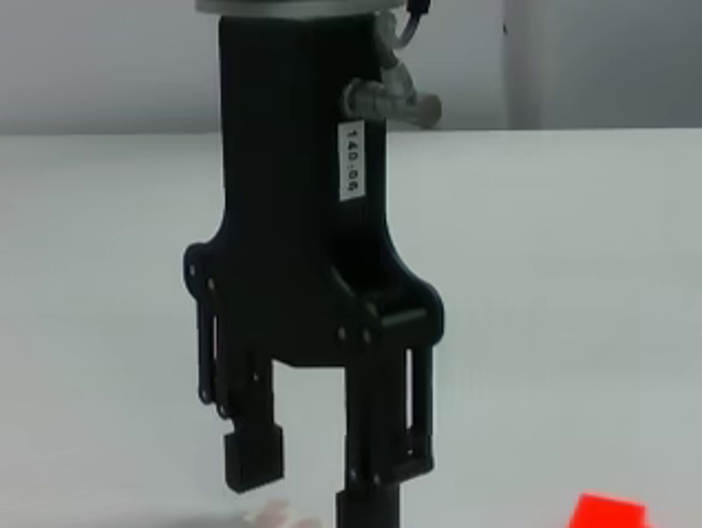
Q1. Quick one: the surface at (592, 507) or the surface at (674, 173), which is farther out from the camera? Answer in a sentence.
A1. The more distant is the surface at (674, 173).

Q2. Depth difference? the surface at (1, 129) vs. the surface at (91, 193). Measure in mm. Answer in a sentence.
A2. The surface at (1, 129) sits 110 millimetres further back.

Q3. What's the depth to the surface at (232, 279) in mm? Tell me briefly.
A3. Close to 351 millimetres.

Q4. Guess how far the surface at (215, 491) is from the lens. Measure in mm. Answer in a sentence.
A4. It's roughly 437 millimetres from the lens.

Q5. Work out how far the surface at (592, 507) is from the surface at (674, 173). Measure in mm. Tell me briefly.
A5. Best guess: 336 millimetres.

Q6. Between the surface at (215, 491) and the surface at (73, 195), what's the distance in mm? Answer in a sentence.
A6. That's roughly 307 millimetres.

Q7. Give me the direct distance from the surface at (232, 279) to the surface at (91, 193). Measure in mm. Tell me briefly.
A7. 374 millimetres

